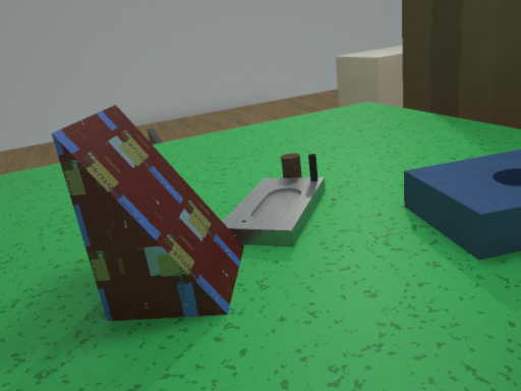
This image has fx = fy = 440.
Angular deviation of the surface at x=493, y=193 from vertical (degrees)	90 deg
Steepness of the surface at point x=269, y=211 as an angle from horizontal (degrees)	0 deg
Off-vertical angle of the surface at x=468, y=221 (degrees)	0 deg
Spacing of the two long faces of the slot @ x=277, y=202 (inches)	1.5 inches
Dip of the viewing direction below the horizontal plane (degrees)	21 deg
